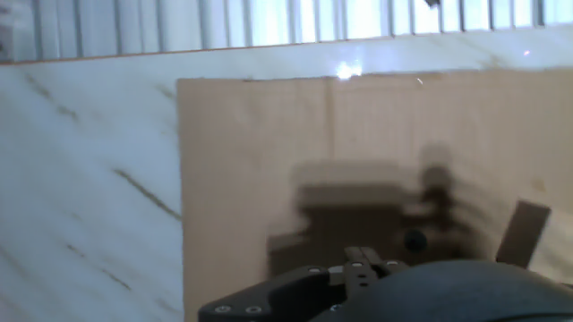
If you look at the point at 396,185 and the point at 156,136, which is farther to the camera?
the point at 156,136

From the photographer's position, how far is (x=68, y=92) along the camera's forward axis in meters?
0.42

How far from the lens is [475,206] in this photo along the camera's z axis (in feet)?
1.26

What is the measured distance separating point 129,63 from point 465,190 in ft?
1.16

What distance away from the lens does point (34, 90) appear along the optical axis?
1.394 feet

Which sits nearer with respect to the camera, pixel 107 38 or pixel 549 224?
pixel 549 224

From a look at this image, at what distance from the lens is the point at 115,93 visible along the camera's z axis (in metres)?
0.42

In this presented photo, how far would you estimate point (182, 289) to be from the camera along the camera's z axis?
0.41m

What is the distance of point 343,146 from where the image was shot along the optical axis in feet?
1.29

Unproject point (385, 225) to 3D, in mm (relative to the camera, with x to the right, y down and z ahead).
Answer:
(90, 61, 393)

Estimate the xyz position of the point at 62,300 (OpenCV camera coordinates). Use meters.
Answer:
(-0.245, 0.146, 0.433)

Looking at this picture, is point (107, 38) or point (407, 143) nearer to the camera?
point (407, 143)

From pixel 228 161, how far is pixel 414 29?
21.9 centimetres

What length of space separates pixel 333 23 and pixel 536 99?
20.1 cm

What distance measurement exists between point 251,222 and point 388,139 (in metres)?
0.16

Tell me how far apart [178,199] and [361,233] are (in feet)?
0.61

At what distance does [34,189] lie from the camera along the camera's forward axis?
43.0 cm

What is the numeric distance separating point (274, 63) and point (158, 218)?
0.20 meters

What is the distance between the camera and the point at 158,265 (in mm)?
420

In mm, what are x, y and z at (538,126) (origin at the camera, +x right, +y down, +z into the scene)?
(226, -33, 374)

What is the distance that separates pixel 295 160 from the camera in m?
0.40
